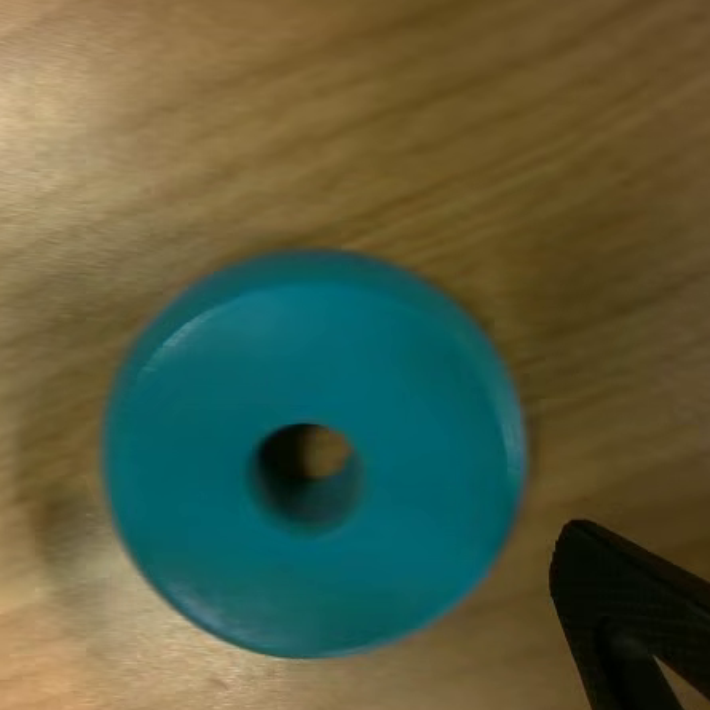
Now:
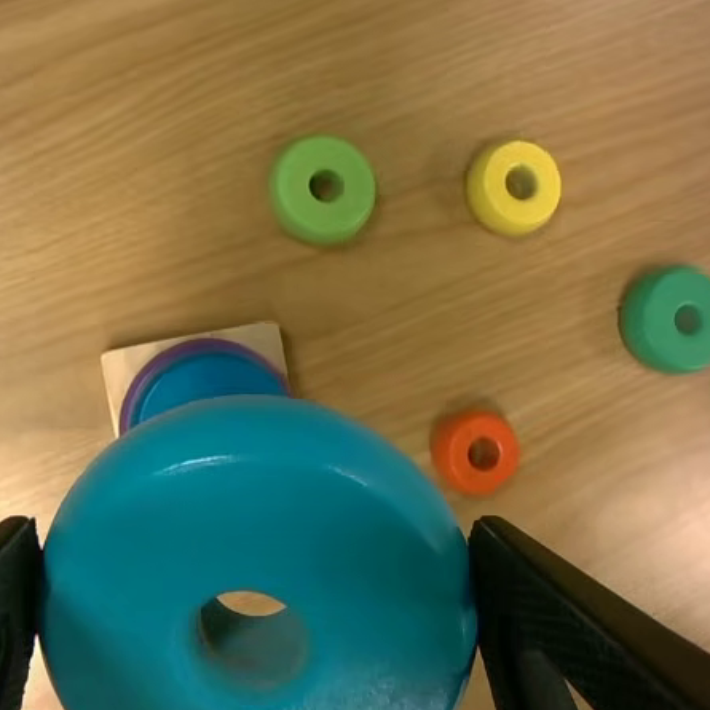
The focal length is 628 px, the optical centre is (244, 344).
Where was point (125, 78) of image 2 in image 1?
out of view
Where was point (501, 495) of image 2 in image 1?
out of view
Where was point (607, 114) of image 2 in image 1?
out of view
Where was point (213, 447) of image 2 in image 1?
moved
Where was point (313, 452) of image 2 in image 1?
moved
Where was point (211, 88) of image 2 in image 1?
out of view
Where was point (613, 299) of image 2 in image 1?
out of view
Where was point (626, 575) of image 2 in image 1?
out of view
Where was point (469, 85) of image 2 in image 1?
out of view
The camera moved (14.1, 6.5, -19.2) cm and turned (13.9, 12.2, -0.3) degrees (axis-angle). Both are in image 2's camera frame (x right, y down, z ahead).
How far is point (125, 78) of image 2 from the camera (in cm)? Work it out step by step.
Match in image 1: out of view, so can't triangulate
Estimated depth ≈ 30.9 cm
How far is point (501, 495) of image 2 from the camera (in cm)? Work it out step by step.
Match in image 1: out of view, so can't triangulate
Estimated depth ≈ 33.0 cm
